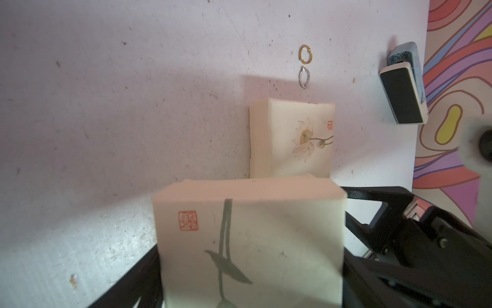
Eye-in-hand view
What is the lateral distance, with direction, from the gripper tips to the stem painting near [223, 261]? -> Left 0.010 m.
